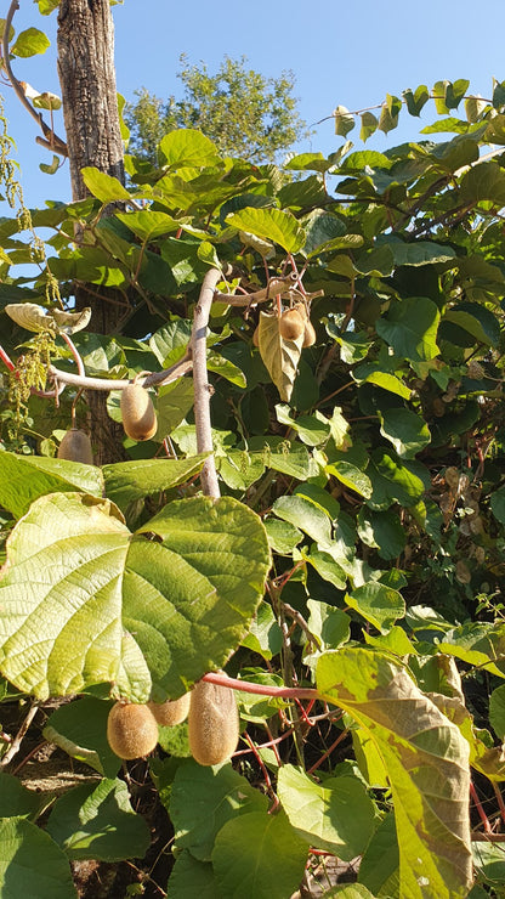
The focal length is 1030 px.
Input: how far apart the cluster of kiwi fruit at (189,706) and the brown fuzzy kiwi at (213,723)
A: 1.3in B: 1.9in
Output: A
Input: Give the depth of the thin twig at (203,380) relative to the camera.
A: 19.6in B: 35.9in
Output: B
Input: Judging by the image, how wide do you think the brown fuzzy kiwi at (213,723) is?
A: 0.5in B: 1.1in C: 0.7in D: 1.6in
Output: D
